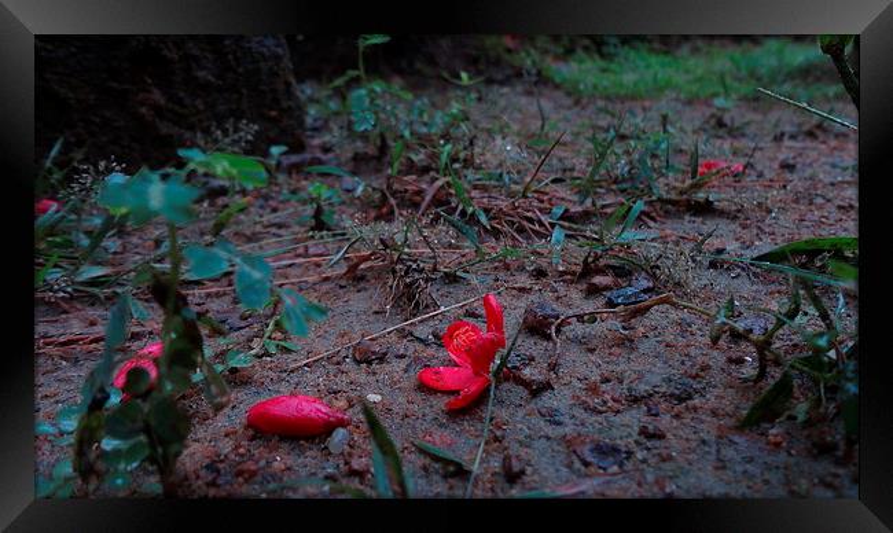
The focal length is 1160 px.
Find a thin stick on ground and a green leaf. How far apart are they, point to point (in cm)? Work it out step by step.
Thin stick on ground: at (390, 329), depth ≈ 66.9 cm
Green leaf: at (811, 249), depth ≈ 66.7 cm
Offset in the image plane ≈ 24.6 cm
Depth offset = 66.9 - 66.7 = 0.2 cm
Straight-line distance = √(offset in the image plane² + depth offset²) = √(24.6² + 0.2²) = 24.6 cm
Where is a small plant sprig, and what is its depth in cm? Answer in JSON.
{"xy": [180, 327], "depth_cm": 49.9}
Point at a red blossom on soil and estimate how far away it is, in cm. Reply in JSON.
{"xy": [469, 356], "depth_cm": 58.5}
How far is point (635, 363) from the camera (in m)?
0.601
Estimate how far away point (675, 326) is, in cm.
63.3
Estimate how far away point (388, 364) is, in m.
0.630
